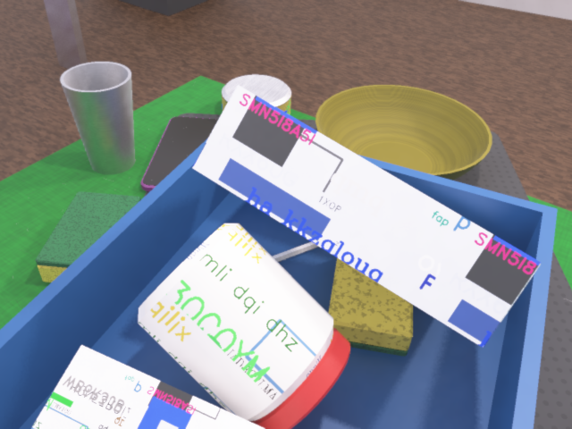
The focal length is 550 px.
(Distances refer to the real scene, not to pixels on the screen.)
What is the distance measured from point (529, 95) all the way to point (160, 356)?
241.7 centimetres

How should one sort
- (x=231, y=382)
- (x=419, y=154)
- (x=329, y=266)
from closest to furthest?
(x=231, y=382), (x=329, y=266), (x=419, y=154)

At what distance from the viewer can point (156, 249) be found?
1.486 feet

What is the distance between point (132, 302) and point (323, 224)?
0.658 feet

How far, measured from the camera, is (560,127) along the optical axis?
7.261ft

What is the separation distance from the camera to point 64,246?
1.489ft

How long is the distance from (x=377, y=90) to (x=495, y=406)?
15.56 inches

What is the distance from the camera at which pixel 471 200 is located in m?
0.456

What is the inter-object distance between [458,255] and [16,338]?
0.265 metres

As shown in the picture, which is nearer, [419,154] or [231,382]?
[231,382]

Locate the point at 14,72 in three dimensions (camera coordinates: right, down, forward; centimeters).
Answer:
(-120.2, -62.8, 240.7)

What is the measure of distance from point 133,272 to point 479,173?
38.7 centimetres

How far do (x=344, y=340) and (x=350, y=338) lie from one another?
2.90 inches

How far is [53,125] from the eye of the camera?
6.830 ft

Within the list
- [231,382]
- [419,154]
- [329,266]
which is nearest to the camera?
[231,382]

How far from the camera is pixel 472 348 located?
419 millimetres

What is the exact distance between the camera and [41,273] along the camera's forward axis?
0.449 m

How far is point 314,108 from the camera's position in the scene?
2258 millimetres

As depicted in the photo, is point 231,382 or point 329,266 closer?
point 231,382

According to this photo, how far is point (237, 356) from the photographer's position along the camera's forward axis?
11.77 inches

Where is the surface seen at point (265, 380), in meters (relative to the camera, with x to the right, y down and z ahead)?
(-0.011, 0.091, 0.299)

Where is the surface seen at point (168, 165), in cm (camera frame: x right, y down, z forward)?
(-12.5, -5.2, 58.0)
